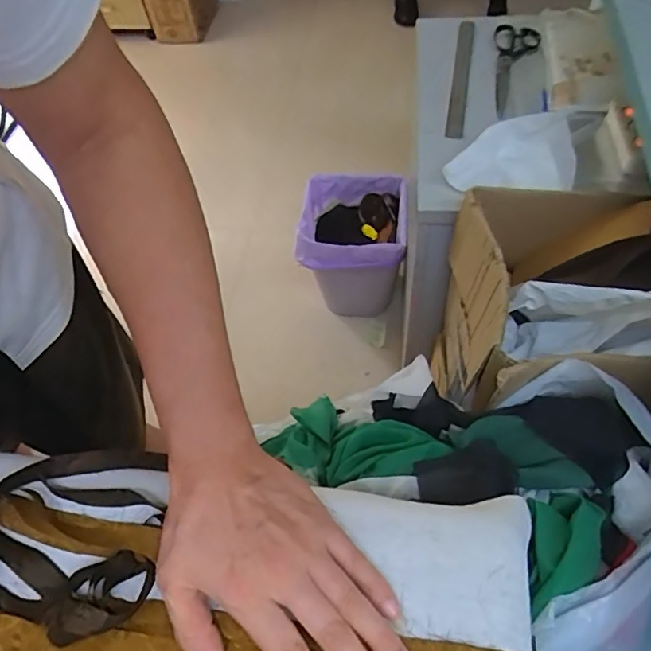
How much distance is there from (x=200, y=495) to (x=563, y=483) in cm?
33.9

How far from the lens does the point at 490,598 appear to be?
1.053 feet

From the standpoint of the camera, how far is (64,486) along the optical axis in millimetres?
375

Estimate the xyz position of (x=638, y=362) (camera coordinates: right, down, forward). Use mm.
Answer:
(310, 37, 517)

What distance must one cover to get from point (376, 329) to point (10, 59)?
111.5 centimetres

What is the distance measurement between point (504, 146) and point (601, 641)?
590 millimetres

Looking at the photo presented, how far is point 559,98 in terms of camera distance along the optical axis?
33.13 inches

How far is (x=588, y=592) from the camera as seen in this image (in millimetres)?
439

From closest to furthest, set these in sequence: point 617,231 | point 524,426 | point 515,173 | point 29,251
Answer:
point 29,251, point 524,426, point 617,231, point 515,173

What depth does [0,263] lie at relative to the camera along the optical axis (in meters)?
0.399

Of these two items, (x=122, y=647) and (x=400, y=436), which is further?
(x=400, y=436)

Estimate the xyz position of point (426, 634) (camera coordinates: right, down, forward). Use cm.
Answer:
(6.1, 18.6, 31.5)

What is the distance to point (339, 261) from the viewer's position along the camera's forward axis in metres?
1.109

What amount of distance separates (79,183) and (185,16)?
6.613ft

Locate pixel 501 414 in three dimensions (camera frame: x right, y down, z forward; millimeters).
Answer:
(186, 94, 553)

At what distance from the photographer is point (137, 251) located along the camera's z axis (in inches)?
12.59

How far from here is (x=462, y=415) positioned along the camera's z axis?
0.577 m

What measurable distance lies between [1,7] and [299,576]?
0.317 metres

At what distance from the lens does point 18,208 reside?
0.404 m

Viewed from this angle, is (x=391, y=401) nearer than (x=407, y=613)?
No

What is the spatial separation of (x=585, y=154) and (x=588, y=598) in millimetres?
636

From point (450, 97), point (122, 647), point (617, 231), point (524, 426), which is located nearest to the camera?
point (122, 647)

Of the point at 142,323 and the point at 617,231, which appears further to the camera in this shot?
the point at 617,231
